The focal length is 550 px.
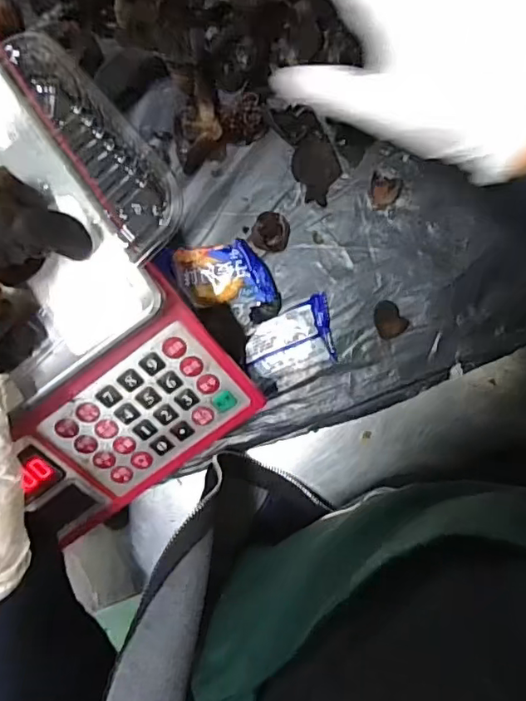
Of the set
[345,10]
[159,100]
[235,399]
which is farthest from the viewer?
[159,100]

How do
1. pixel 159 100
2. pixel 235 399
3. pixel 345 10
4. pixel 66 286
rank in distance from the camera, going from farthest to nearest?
pixel 159 100 > pixel 235 399 > pixel 66 286 > pixel 345 10

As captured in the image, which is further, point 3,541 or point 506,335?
point 506,335

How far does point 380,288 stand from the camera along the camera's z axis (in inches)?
15.73

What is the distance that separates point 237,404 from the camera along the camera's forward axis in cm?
37.5

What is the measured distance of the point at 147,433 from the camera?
0.374 meters

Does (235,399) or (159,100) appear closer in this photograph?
(235,399)

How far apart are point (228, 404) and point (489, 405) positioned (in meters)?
0.191

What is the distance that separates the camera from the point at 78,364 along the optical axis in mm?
325

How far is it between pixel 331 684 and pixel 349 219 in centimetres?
29.8

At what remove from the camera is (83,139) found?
12.40 inches

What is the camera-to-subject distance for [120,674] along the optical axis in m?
0.279

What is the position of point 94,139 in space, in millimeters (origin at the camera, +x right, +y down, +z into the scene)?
(-92, -116, 313)

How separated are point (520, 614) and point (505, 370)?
0.213 m

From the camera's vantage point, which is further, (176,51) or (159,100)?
(159,100)

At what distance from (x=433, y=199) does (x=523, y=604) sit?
27.6cm

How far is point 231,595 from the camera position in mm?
316

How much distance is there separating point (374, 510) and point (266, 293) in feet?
0.563

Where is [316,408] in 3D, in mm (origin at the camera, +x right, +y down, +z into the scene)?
(41, 44, 411)

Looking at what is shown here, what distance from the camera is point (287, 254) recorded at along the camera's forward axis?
1.336 ft

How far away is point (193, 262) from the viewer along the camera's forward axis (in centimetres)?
40.0

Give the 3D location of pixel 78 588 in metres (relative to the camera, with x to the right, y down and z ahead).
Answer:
(-0.148, 0.192, 0.437)

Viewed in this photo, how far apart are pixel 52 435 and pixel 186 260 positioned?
152 mm
